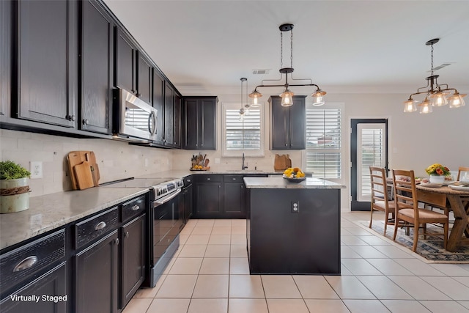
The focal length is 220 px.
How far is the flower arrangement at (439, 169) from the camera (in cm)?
318.8
